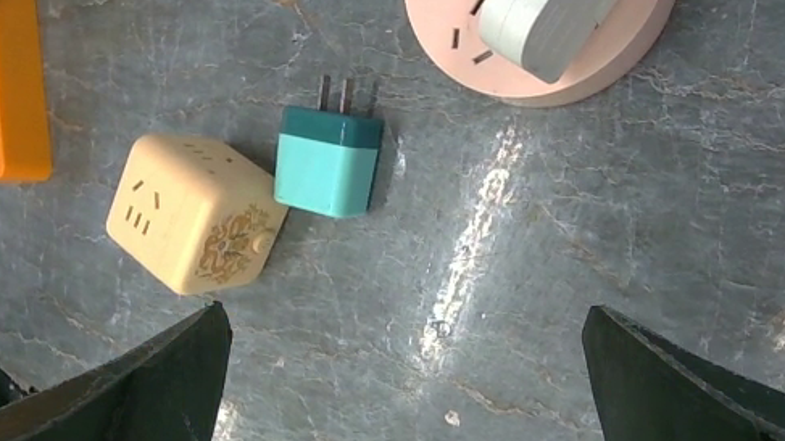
<question>After flipping this image so top swaps with bottom, is the beige cube socket seen at (197, 214) on the left or right?</question>
<answer>Left.</answer>
<question>Drawing a vertical divider line midway between the beige cube socket seen at (197, 214) and the teal plug seen at (326, 147), which side of it is the teal plug seen at (326, 147) on, left or right?</question>
<answer>Right.</answer>
<question>A scan reads the image's pixels row by row starting from the top. Which does it reach first, the beige cube socket seen at (197, 214) or the teal plug seen at (326, 147)?</question>
<answer>The teal plug.</answer>
